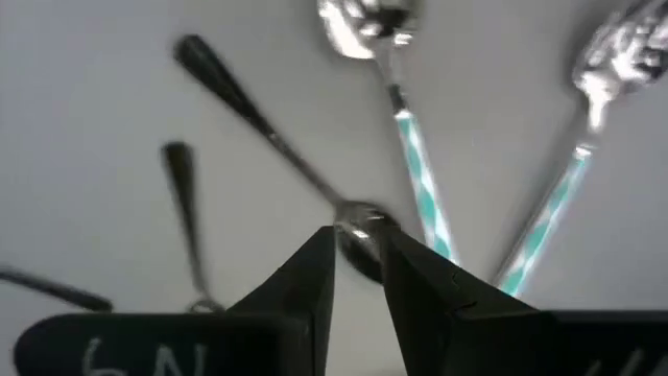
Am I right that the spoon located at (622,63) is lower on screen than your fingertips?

No.

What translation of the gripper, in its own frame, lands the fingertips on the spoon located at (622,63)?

Move 125 mm to the right, 54 mm up and 71 mm forward.

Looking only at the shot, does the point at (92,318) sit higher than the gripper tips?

No.

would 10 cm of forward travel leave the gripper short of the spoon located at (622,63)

no

